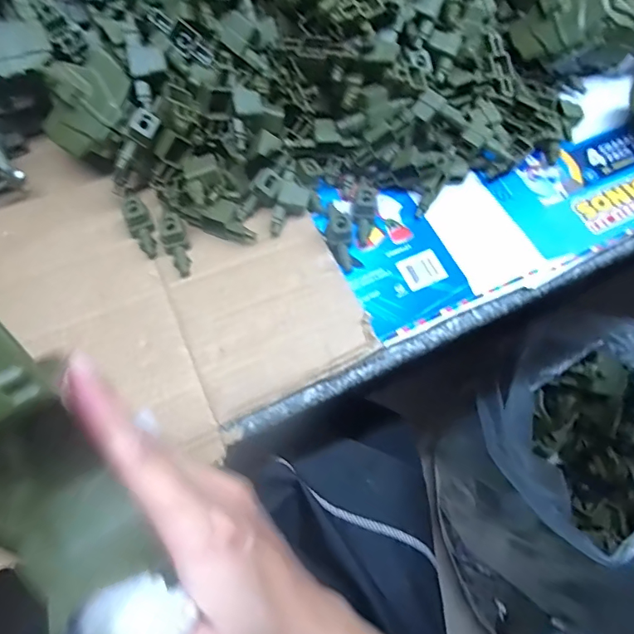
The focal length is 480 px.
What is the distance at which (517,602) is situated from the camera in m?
0.810

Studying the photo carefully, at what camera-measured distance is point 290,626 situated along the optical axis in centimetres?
17.5

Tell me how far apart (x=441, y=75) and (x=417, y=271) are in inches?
6.63

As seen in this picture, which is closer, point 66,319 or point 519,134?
point 66,319

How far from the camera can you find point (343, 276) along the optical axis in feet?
1.253

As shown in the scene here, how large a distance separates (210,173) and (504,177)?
266 mm

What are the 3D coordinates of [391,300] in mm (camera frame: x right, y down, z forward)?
(59, -13, 380)

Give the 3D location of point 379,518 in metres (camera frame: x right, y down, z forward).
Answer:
(0.059, 0.192, 0.458)

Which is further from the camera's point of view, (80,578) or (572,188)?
(572,188)

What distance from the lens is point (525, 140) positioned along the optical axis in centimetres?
42.6

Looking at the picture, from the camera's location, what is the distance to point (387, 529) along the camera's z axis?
0.453 metres

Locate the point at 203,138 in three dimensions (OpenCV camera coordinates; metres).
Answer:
(-0.089, -0.139, 0.370)

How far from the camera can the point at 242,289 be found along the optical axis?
371mm

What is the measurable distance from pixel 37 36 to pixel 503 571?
966 millimetres

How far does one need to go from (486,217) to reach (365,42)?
0.584ft

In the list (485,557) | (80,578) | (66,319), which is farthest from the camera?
(485,557)

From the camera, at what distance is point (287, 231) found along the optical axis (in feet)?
1.289

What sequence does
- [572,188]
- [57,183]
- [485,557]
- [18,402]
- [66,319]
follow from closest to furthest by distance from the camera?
[18,402], [66,319], [57,183], [572,188], [485,557]

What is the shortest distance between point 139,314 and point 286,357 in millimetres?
117

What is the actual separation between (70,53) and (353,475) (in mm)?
449

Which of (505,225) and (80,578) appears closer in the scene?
(80,578)

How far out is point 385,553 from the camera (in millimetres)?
491

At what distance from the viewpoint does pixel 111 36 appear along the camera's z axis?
0.353 m
